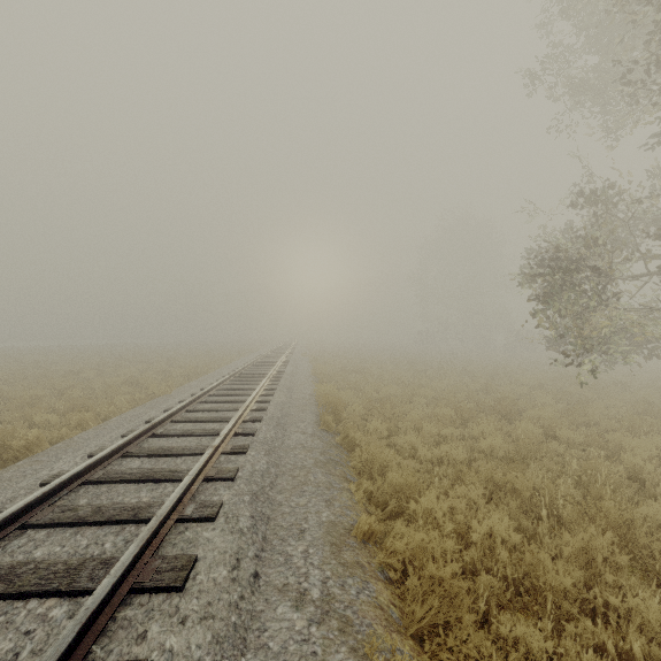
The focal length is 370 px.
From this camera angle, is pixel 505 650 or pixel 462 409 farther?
pixel 462 409

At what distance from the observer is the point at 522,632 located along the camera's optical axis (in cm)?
292

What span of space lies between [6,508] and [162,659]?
3.19 meters

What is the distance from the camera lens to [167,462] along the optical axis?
5848 mm

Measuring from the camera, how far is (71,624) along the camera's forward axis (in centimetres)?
238

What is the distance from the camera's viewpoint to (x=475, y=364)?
25.5m

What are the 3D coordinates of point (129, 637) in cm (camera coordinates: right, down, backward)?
(-138, 212, -255)

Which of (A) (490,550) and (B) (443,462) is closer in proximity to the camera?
(A) (490,550)

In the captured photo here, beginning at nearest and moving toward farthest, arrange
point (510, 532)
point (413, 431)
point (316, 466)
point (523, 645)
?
point (523, 645) < point (510, 532) < point (316, 466) < point (413, 431)

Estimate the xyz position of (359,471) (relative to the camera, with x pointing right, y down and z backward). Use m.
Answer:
(0.55, 2.65, -6.82)

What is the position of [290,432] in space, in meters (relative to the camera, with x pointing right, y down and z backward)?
(-0.87, 2.26, -8.09)

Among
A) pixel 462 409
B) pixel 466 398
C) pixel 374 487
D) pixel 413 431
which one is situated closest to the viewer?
pixel 374 487

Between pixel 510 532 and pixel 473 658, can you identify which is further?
pixel 510 532

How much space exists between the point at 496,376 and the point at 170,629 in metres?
19.5

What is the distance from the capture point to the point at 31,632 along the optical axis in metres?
2.60

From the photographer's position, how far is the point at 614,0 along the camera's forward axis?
8028 millimetres

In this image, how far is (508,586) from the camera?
3.89 metres

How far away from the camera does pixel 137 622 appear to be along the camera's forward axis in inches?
105

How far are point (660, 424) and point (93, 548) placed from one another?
11.8m

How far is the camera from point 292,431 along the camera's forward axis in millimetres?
8177

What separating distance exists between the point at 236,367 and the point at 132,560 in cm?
1730

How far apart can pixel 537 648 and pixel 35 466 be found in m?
7.21
